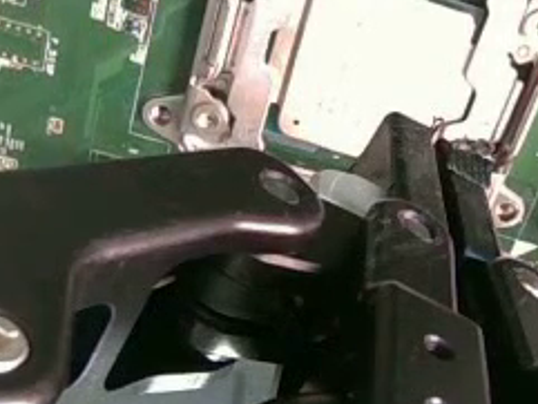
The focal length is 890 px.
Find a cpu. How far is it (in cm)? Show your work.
Location: (371, 63)
Edges: (295, 50), (467, 97)
Size in the image = √((467 − 295)² + (97 − 50)²) = 178 px
Physical size ≈ 4.3 cm
Depth = focal length × physical size / size in the image = 890 × 4.3 / 178 = 21.5 cm
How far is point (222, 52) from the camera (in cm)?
21.0
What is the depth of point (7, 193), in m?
0.087
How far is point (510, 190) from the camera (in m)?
0.235
